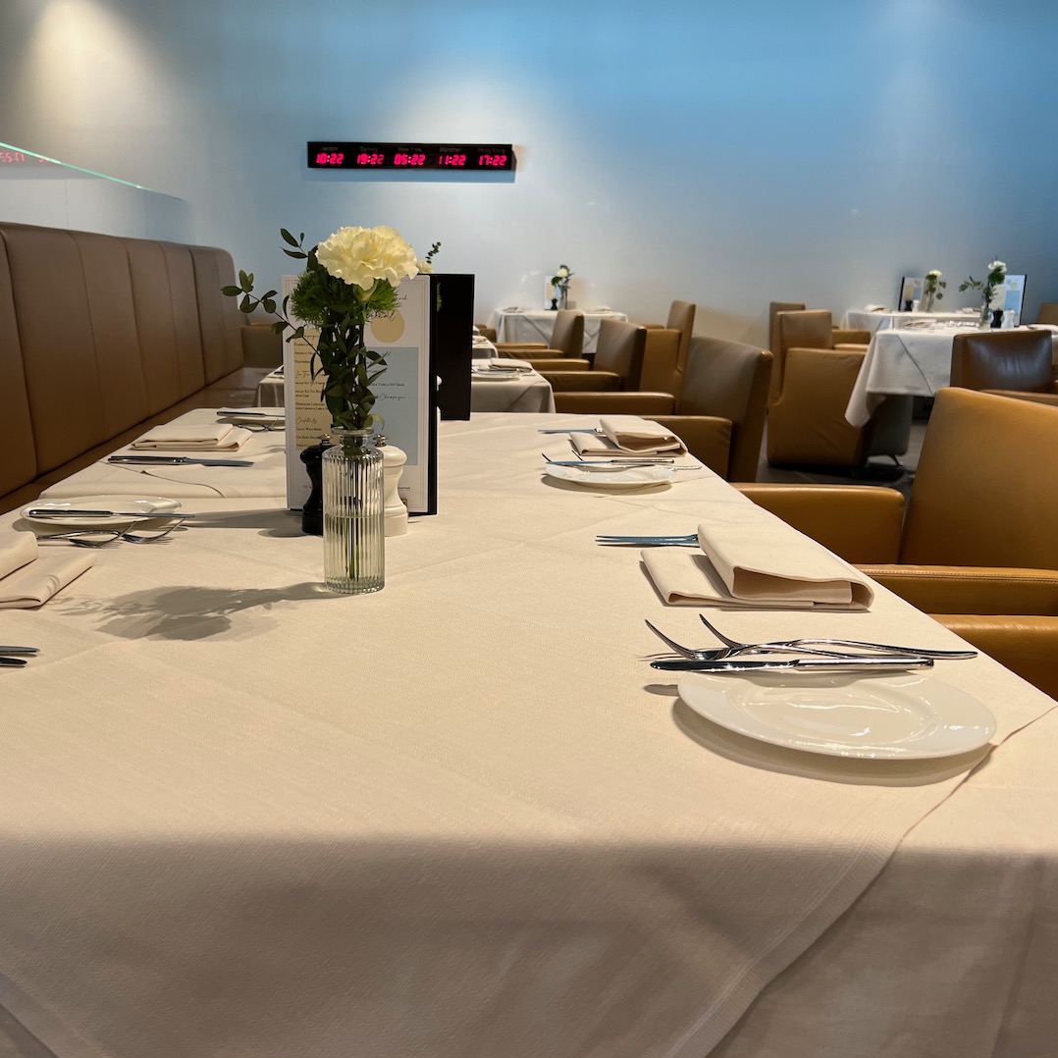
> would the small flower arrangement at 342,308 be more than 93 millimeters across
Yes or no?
Yes
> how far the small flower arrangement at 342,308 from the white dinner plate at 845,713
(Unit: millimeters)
~437 millimeters
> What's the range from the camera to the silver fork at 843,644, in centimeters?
~82.5 centimeters
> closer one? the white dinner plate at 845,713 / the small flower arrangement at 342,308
The white dinner plate
